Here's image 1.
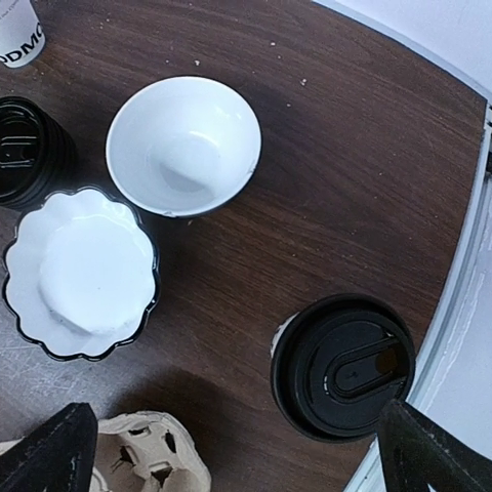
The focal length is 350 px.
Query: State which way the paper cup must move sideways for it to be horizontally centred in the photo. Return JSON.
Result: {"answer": "right"}
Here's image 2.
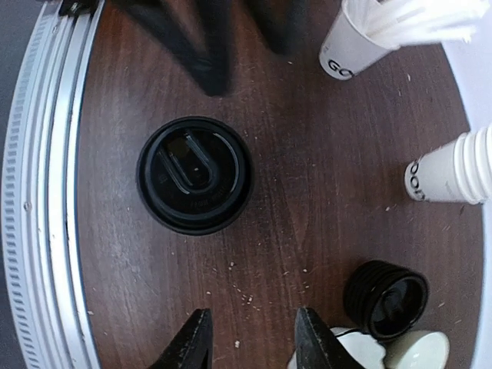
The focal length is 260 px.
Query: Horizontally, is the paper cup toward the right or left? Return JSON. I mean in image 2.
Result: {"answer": "right"}
